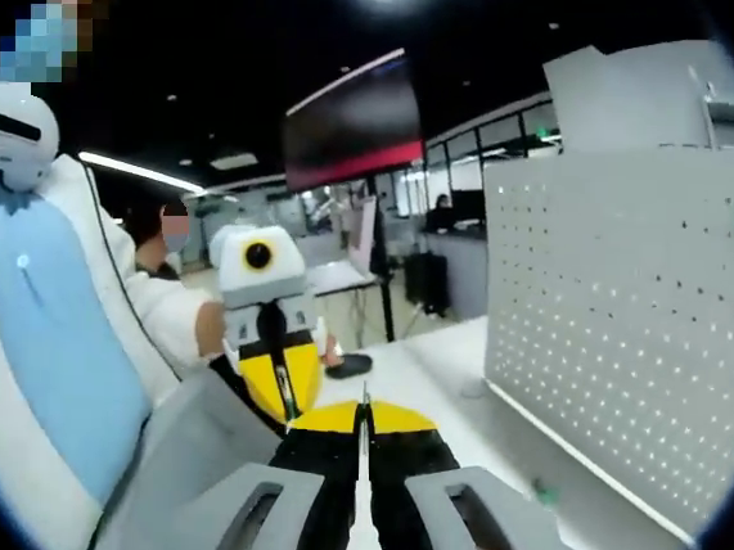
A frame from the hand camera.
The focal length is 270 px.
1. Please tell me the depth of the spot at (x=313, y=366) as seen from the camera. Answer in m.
0.150 m
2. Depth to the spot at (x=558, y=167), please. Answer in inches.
9.2 in
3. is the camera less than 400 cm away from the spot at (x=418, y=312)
Yes
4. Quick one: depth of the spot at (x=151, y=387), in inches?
8.3 in
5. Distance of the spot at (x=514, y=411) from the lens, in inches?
13.9 in
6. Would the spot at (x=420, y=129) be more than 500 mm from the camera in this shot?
Yes
